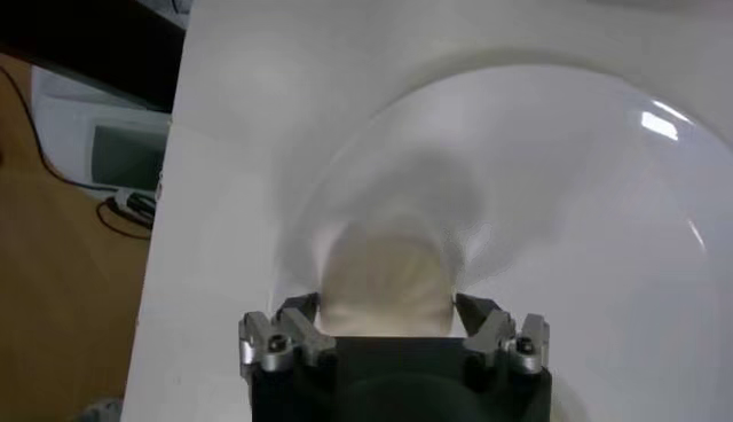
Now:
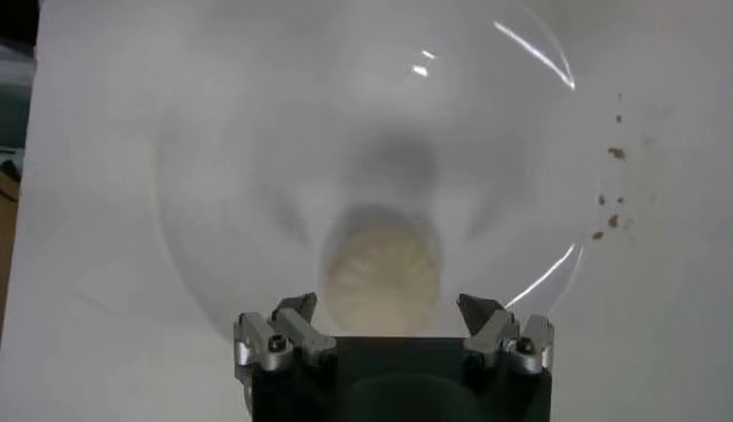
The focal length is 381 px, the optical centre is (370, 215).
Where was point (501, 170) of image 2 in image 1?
[665, 328]
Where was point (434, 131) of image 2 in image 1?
[584, 277]
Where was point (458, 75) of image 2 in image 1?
[617, 211]
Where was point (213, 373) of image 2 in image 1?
out of view
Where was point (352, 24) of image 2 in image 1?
[494, 151]
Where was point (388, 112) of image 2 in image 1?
[530, 253]
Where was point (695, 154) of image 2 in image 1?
out of view
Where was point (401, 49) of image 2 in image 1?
[549, 180]
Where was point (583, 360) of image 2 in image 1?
out of view
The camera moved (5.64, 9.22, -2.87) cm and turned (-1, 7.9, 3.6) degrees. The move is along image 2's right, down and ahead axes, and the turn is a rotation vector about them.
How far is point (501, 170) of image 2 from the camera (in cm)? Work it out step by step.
Match in image 1: (665, 328)
Lens distortion: small
With the camera's turn undone = (665, 328) rotated by (1, -7.9, -3.6) degrees = (593, 296)
Disparity in y = 296 - 170 = 126 px
Pixels from centre = 296 - 215 = 81 px
Depth = (focal length · move down - pixels from centre · move ahead) / disparity = (381 · 9.22 - 81 · (-2.87)) / 126 = (3512.82 - (-232.47)) / 126 = 3745.29 / 126 = 29.7 cm
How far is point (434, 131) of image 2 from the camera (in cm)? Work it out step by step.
Match in image 1: (584, 277)
Lens distortion: small
With the camera's turn undone = (584, 277) rotated by (1, -7.9, -3.6) degrees = (522, 255)
Disparity in y = 255 - 131 = 124 px
Pixels from centre = 255 - 215 = 40 px
Depth = (focal length · move down - pixels from centre · move ahead) / disparity = (381 · 9.22 - 40 · (-2.87)) / 124 = (3512.82 - (-114.8)) / 124 = 3627.62 / 124 = 29.3 cm
